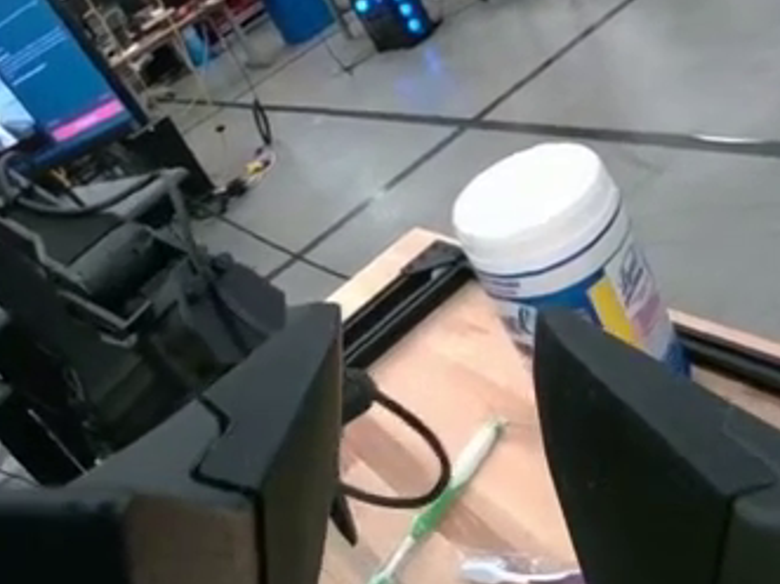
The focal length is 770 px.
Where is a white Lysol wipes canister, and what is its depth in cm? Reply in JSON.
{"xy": [540, 213], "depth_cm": 47.3}
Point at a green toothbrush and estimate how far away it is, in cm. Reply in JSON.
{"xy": [472, 458], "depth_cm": 62.3}
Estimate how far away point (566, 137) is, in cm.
305.8
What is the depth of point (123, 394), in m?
0.652
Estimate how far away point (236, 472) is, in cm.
6.2
